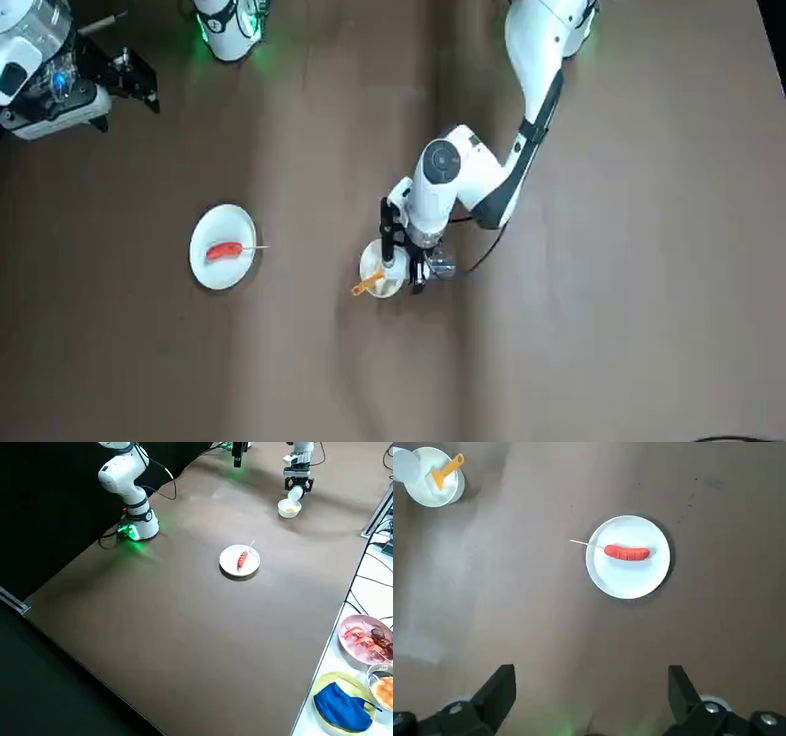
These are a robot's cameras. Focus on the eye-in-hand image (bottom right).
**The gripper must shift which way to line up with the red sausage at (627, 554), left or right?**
right

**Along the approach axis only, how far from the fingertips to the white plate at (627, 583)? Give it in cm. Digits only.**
43.9

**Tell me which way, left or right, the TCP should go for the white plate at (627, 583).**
right

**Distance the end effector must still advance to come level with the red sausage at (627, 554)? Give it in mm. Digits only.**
410

